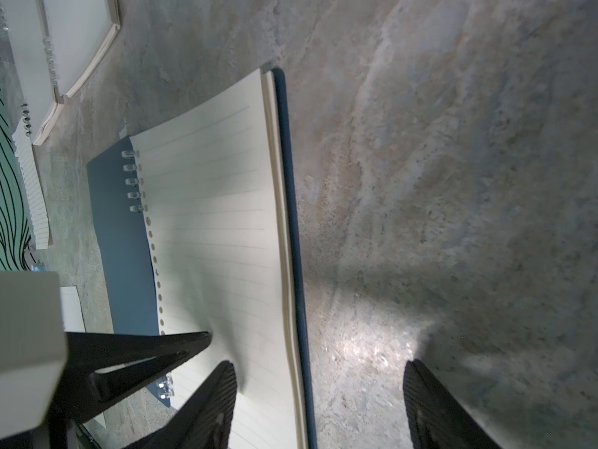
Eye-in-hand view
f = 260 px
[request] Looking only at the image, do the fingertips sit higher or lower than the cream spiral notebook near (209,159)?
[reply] lower
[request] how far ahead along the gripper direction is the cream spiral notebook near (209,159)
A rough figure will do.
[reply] 99 mm
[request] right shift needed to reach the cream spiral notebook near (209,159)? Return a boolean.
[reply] false
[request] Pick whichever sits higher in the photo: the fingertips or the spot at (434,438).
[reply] the fingertips
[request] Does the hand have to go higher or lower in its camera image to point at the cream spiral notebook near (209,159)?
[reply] up
